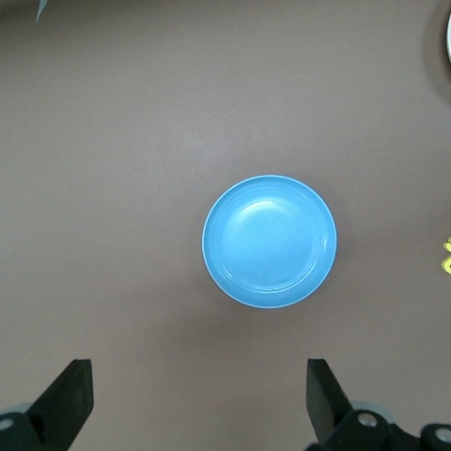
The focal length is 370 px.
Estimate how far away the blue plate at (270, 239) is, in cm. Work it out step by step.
Real span ≈ 19.6 cm
Opposite edges: (239, 301), (299, 182)
Span in pixels = sqrt((299 - 239)^2 + (301 - 182)^2) = 133 px
Depth = focal length * real span / span in pixels = 370 * 19.6 / 133 = 54.5 cm
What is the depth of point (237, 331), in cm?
57.2
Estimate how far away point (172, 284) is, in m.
0.57
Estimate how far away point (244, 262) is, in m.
0.55
